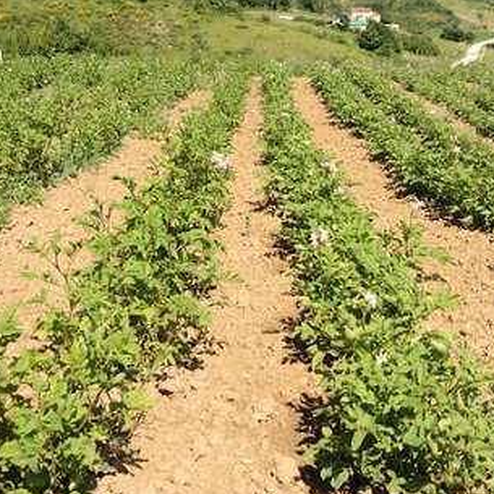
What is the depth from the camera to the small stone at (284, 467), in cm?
374.4
